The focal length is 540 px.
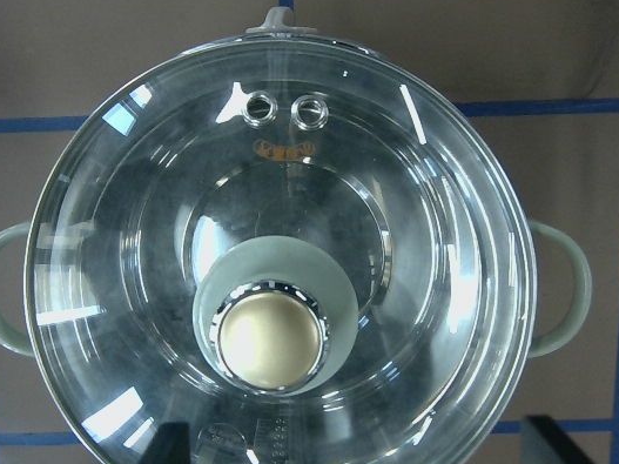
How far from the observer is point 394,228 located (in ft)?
0.947

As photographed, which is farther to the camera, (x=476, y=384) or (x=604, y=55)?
(x=604, y=55)

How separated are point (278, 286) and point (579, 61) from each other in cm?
29.1

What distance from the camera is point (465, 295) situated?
0.891 ft

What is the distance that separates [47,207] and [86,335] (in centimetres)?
6.7

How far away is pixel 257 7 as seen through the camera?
364 mm

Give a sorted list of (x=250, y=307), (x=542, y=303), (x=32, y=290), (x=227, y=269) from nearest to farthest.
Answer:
(x=250, y=307) → (x=227, y=269) → (x=32, y=290) → (x=542, y=303)

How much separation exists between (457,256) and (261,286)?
4.58 inches

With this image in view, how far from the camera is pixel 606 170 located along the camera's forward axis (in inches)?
14.92

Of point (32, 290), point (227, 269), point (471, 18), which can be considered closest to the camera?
point (227, 269)

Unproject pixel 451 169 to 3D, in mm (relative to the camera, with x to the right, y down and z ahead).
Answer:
(67, -29, 253)

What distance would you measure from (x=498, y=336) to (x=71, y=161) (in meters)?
0.217

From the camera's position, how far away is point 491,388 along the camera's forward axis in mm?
261

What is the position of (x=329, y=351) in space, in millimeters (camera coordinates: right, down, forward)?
(8, 46, 207)

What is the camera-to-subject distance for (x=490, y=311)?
0.263m

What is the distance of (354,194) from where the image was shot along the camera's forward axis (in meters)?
0.291

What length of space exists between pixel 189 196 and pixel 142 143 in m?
0.040

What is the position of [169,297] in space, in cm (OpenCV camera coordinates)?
(-7.7, 3.6, 30.1)

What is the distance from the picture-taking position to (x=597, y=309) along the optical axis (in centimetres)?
39.7

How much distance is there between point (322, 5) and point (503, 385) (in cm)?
26.3

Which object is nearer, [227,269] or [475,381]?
[227,269]

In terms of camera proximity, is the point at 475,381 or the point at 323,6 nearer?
the point at 475,381

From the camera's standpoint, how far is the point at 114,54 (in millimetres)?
371
